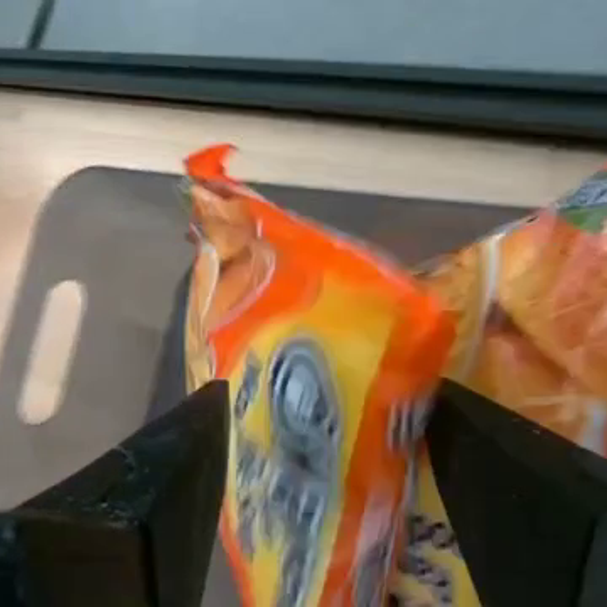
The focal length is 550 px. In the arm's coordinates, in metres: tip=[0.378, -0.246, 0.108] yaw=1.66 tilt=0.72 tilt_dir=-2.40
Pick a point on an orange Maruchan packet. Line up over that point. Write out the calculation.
Orange Maruchan packet: at (311, 405)
Where the gripper would land: (323, 400)
Offset right in the image ≈ 0.001 m
Offset up in the image ≈ -0.001 m
Image right, in the arm's axes = (cos(yaw), sin(yaw)) = (cos(1.66), sin(1.66)) = (-0.089, 0.996)
Image up, in the arm's axes = (-sin(yaw), cos(yaw)) = (-0.996, -0.089)
Move = offset right × image right + offset up × image up = 0.001 × (-0.089, 0.996) + (-0.001) × (-0.996, -0.089) = (0.001, 0.001) m
Goal = tip + move = (0.378, -0.246) + (0.001, 0.001) = (0.379, -0.245) m
Distance to move = √(0.001² + 0.001²) = 0.001 m
Lined up before moving (within 0.02 m)? 0.001 < 0.02, so yes
